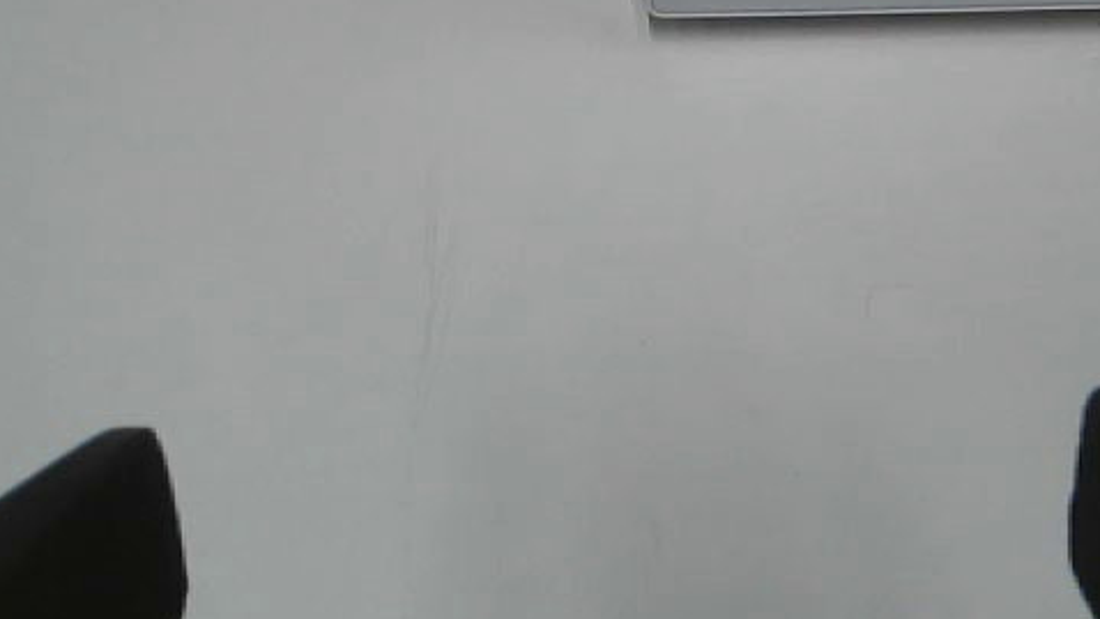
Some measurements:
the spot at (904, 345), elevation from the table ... 0 inches.
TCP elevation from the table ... 9 inches.
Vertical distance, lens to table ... 14 inches.
